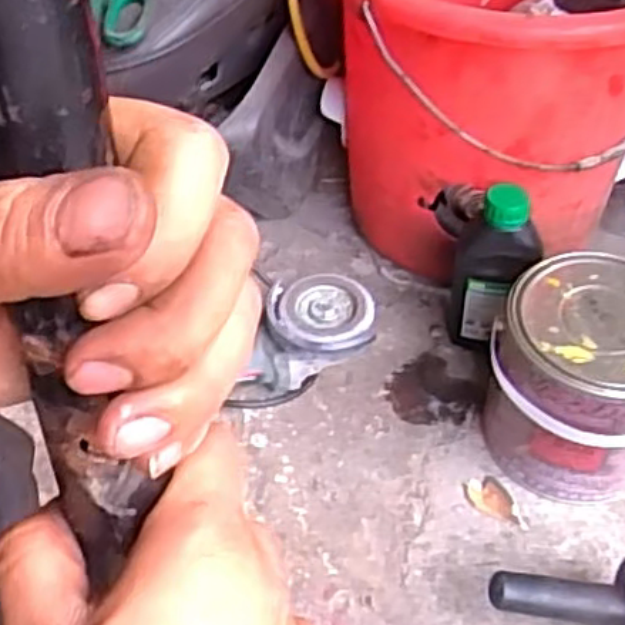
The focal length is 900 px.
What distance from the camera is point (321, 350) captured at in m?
0.810

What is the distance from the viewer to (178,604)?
218 millimetres

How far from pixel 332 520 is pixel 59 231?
67.3cm

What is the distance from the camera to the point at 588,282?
76.7cm

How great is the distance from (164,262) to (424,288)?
821 mm

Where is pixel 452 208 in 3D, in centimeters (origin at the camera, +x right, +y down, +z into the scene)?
(14.4, -10.7, 92.6)

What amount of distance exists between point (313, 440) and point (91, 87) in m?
0.708

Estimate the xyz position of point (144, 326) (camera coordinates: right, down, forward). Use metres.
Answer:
(-0.035, 0.003, 0.188)

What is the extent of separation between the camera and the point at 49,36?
15.7cm

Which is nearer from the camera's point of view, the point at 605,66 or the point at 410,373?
the point at 605,66

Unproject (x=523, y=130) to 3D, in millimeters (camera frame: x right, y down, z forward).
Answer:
(189, -164, 807)

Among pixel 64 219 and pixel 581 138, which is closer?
pixel 64 219

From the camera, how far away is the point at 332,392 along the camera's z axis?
896mm

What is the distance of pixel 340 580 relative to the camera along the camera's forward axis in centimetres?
76.0

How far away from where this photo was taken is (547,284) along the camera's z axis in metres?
0.764

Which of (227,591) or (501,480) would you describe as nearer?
(227,591)

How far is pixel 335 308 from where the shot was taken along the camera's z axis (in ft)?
2.770

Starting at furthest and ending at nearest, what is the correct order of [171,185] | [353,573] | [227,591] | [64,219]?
[353,573], [227,591], [171,185], [64,219]

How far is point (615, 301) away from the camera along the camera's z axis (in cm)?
75.7

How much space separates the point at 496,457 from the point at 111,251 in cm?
72.1

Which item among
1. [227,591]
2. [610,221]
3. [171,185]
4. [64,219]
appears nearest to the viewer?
[64,219]

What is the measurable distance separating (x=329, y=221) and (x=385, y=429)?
12.21 inches

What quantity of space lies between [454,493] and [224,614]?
24.33 inches
